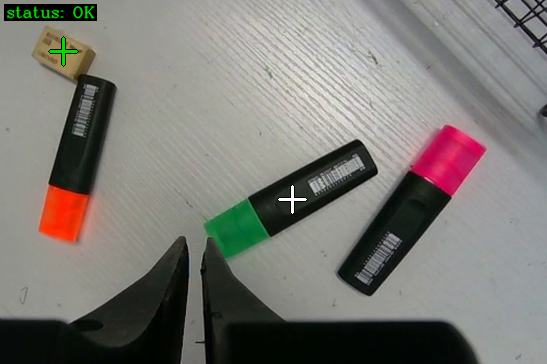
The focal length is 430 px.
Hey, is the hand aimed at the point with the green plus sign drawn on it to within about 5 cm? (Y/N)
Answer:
N
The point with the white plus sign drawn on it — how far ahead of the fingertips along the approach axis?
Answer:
7.6 cm
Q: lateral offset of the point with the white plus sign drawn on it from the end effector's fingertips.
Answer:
right 5.2 cm
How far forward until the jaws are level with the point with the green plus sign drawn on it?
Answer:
15.8 cm
